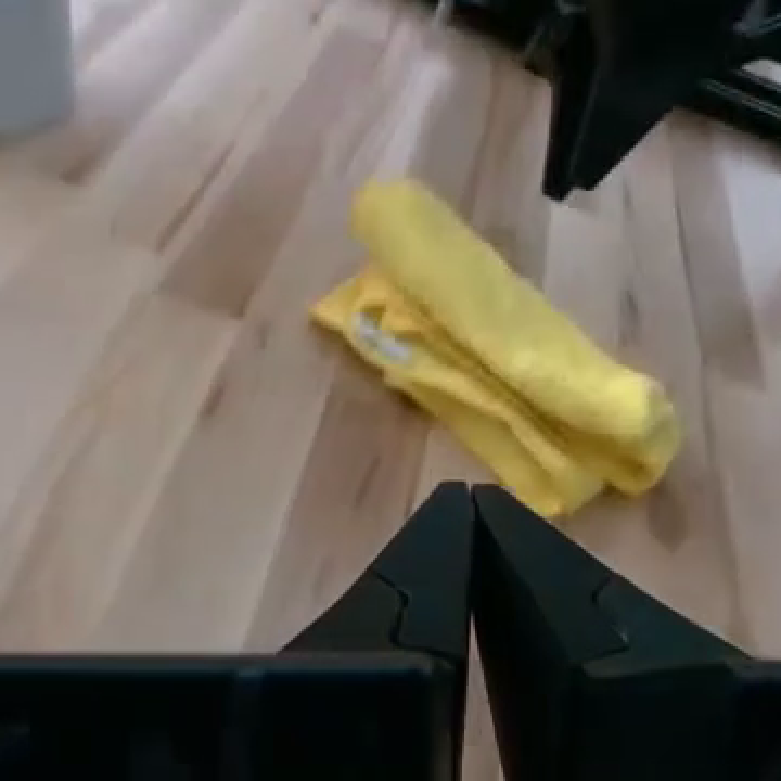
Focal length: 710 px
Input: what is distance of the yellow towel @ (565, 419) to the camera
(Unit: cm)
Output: I'd say 29.2 cm.
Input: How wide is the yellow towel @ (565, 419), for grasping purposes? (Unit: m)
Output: I'd say 0.070 m.
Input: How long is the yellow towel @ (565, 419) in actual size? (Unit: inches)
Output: I'd put the yellow towel @ (565, 419) at 6.2 in.
